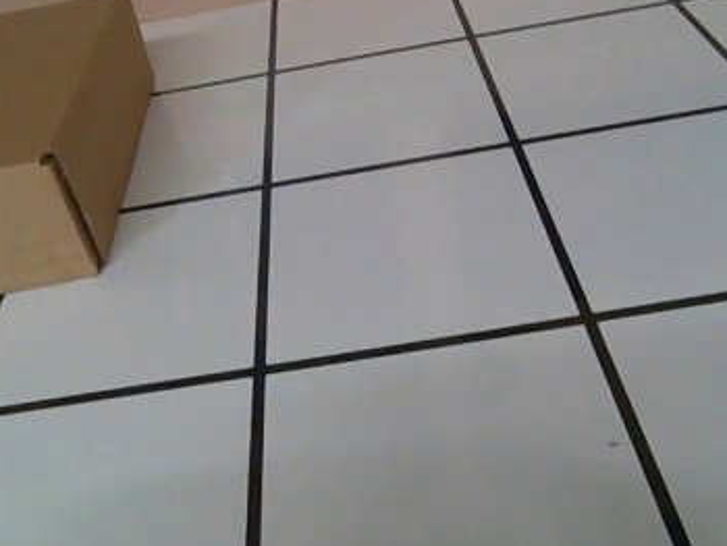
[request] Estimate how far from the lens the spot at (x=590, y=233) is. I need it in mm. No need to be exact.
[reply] 275mm.
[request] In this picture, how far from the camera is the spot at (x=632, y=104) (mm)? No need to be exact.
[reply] 331mm.
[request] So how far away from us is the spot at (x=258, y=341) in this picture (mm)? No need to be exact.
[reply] 260mm.
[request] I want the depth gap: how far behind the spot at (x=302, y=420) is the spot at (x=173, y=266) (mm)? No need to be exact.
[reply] 63mm.
